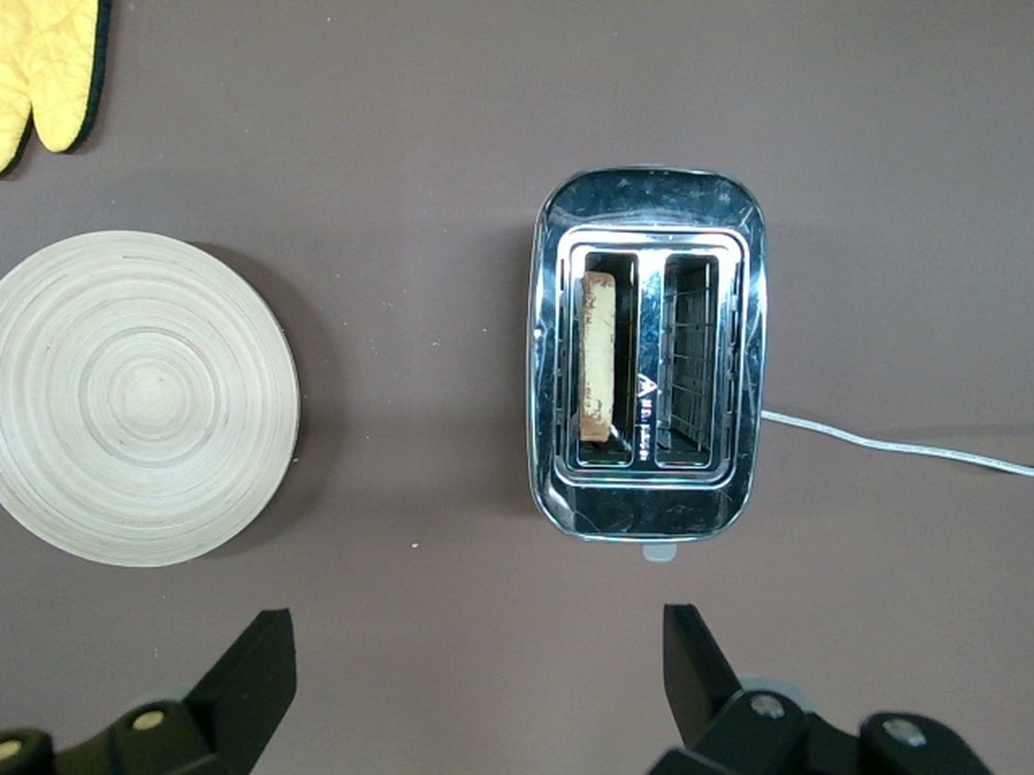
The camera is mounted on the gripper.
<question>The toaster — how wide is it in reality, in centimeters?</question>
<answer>The real-world width of the toaster is close to 15.8 cm.</answer>
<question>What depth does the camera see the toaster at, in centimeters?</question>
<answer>The toaster has a depth from the camera of 40.9 cm.</answer>
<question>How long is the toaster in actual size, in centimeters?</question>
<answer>A ruler laid along the toaster would read about 24.6 cm.</answer>
